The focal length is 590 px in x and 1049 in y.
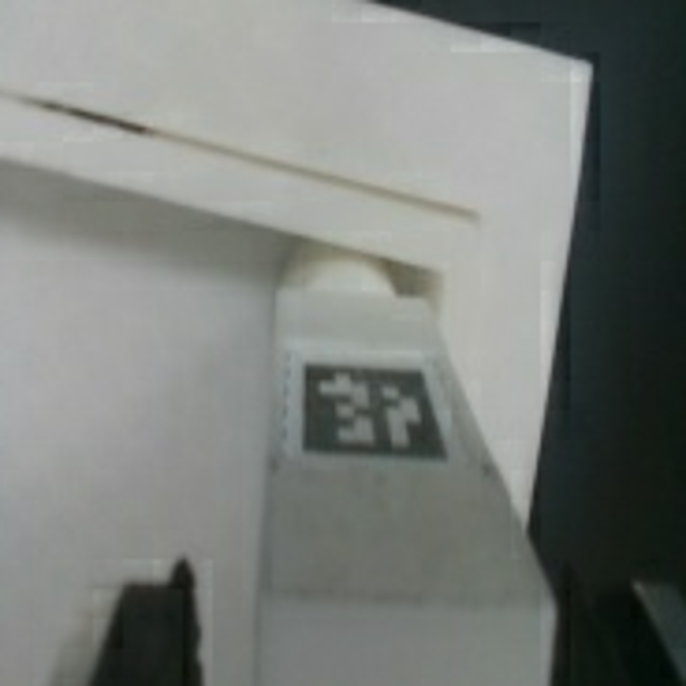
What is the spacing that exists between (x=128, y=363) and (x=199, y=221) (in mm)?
28

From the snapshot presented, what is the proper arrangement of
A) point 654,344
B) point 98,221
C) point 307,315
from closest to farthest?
point 307,315 → point 98,221 → point 654,344

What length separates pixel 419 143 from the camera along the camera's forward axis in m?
0.120

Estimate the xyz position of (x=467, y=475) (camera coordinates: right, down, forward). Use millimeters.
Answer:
(16, 10, 76)

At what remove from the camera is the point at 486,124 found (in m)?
0.121

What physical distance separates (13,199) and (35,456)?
3.8 centimetres

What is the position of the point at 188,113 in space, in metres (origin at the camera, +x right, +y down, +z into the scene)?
(-0.030, -0.025, 0.115)

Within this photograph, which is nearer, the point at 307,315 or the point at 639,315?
the point at 307,315

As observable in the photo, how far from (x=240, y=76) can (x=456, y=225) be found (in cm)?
4.8

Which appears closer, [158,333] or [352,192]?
[352,192]

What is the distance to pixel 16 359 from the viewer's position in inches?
5.79

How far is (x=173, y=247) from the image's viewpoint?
0.145m

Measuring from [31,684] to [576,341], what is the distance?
159 mm

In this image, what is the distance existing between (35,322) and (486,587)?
0.124 meters

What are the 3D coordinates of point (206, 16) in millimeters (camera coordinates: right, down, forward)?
(-26, -35, 112)

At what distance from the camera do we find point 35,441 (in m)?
0.151

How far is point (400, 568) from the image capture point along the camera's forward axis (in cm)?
6.3

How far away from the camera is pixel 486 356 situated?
13.0 centimetres

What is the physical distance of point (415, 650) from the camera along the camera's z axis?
6.2cm

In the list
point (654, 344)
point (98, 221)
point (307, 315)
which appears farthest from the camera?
point (654, 344)

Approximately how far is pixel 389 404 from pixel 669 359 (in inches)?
4.46

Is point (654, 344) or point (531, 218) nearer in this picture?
point (531, 218)

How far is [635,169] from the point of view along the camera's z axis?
0.508 ft
